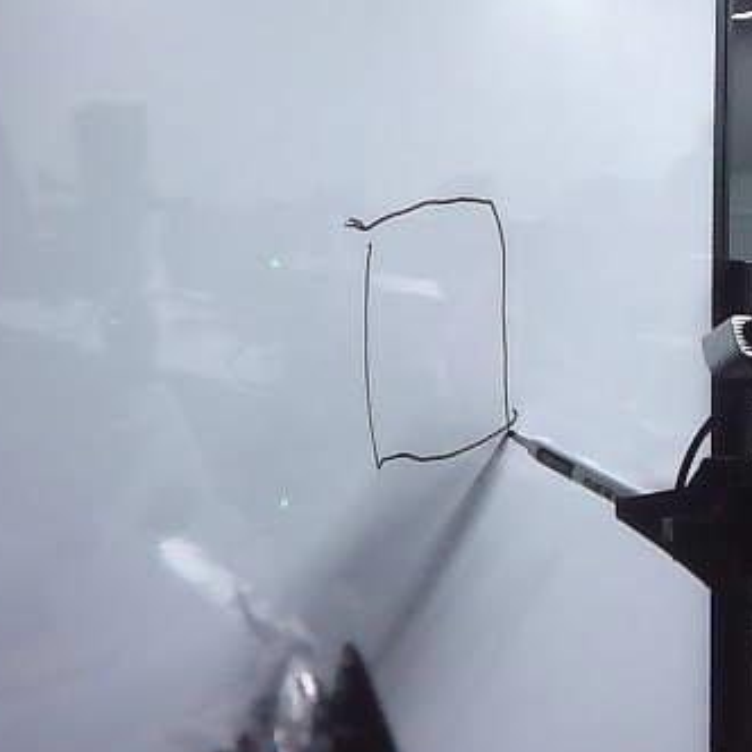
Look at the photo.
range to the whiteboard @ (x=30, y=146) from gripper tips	39.1 cm.
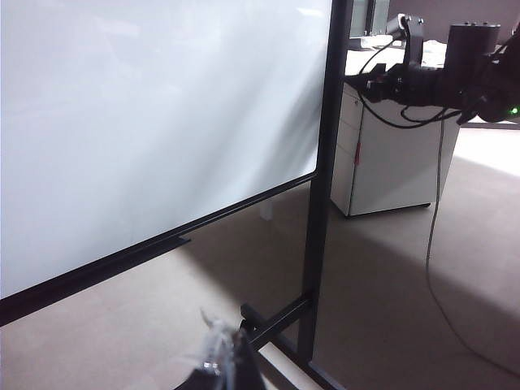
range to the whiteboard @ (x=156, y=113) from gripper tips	40.0 cm.
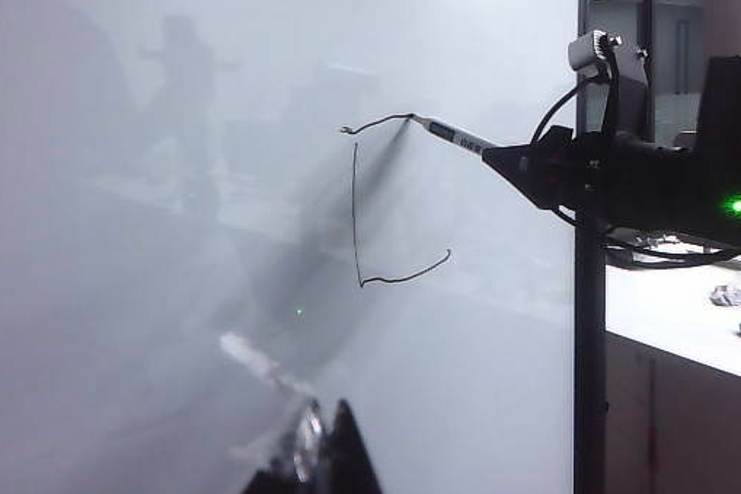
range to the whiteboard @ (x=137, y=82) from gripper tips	39.2 cm.
